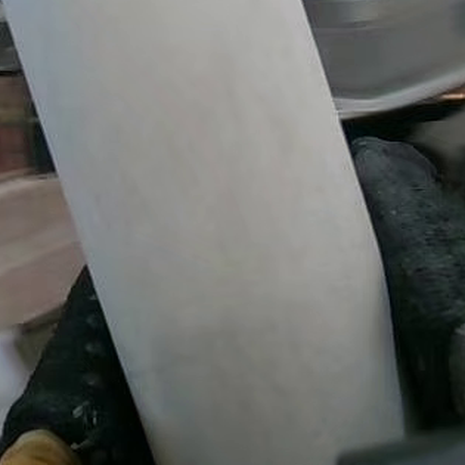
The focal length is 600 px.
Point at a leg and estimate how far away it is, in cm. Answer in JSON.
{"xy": [182, 148], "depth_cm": 5.8}
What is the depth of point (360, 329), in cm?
6.3
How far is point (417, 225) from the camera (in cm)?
6.6
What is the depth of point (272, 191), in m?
0.060
